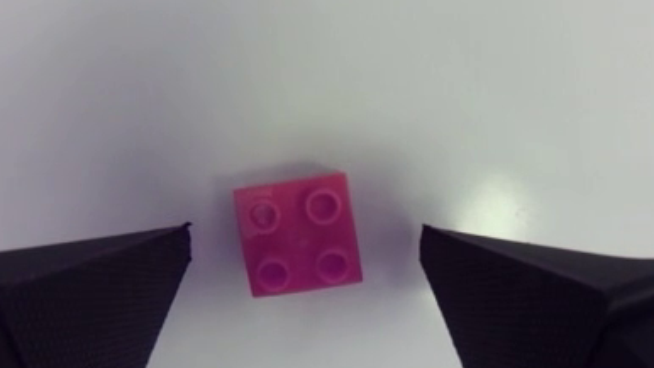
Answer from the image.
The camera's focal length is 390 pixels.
<question>Would a ruler show the brick at (297, 232) as wider than 20 mm? True or false?</question>
<answer>True.</answer>
